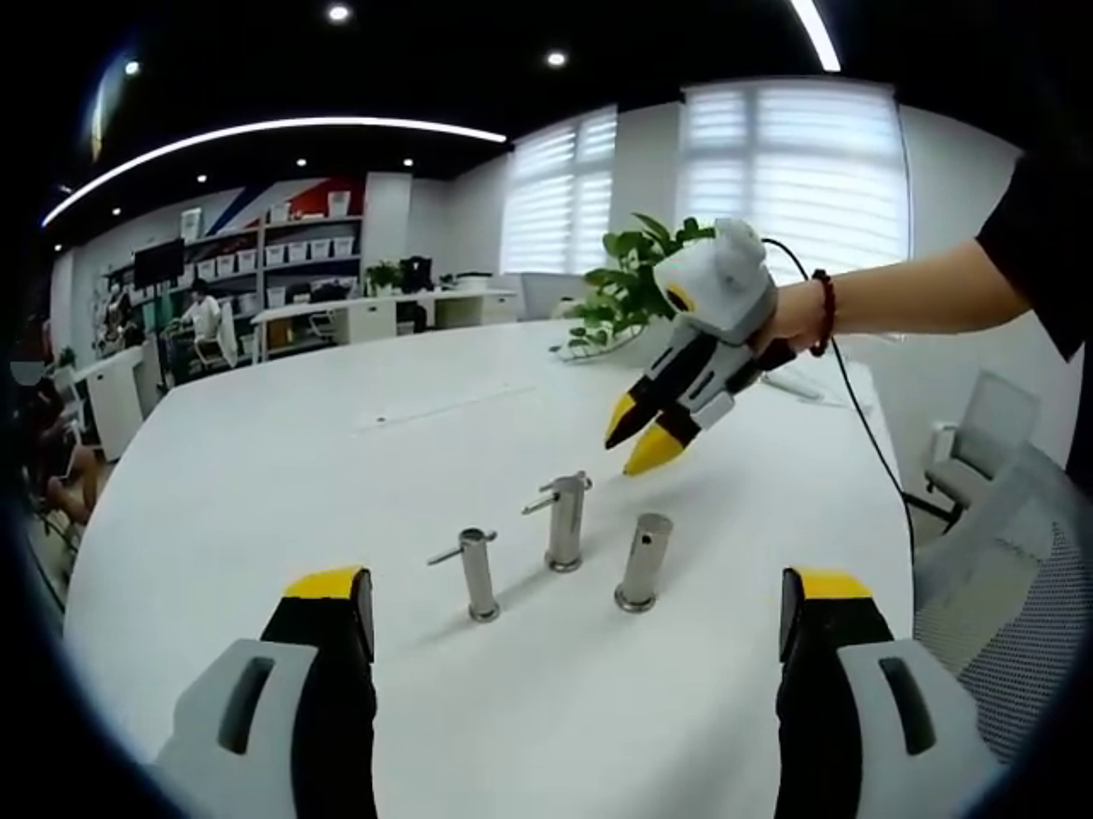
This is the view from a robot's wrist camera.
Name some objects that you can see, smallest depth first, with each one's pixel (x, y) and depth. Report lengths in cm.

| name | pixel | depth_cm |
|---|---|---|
| green potted plant | [625, 297] | 80.4 |
| white desk | [356, 321] | 251.4 |
| green potted plant | [383, 277] | 307.3 |
| white window blind | [557, 200] | 352.4 |
| white storage bin | [339, 202] | 378.2 |
| white storage bin | [320, 248] | 384.1 |

